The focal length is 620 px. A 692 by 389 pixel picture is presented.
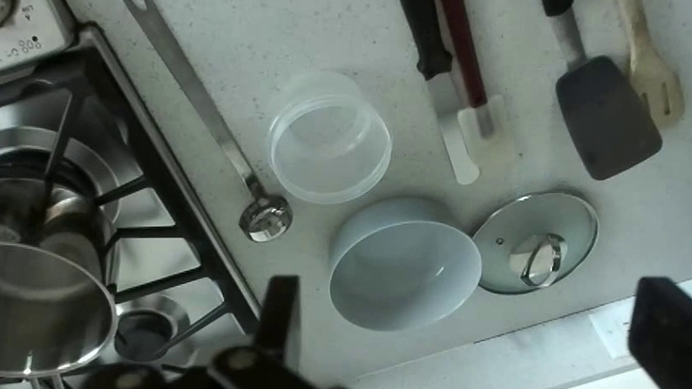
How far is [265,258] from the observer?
0.725 m

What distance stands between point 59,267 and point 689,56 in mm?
678

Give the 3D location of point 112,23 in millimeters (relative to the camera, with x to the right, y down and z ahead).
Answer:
(-198, -145, 536)

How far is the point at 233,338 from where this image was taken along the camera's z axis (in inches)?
30.58

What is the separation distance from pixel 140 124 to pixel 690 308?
0.510 m

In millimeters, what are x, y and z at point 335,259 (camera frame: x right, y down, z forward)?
(-12, 72, 670)

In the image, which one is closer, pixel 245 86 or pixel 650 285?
pixel 650 285

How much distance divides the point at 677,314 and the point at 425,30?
18.24 inches

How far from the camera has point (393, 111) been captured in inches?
24.82

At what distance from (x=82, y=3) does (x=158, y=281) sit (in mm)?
301

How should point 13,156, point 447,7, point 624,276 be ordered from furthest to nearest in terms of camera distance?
point 624,276, point 13,156, point 447,7

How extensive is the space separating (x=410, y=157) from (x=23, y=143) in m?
0.392

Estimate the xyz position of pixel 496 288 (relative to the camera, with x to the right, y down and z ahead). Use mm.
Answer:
(197, 124, 804)

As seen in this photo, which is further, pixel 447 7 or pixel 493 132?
pixel 493 132

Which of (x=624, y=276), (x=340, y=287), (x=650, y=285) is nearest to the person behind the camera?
(x=650, y=285)

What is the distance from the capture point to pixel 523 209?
2.390ft

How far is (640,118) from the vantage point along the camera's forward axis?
617 millimetres

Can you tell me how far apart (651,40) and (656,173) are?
188mm

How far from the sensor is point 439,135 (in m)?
0.657

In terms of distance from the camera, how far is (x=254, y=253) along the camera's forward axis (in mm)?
716

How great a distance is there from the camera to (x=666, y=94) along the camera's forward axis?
2.160ft

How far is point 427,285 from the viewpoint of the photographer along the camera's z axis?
74.7 cm
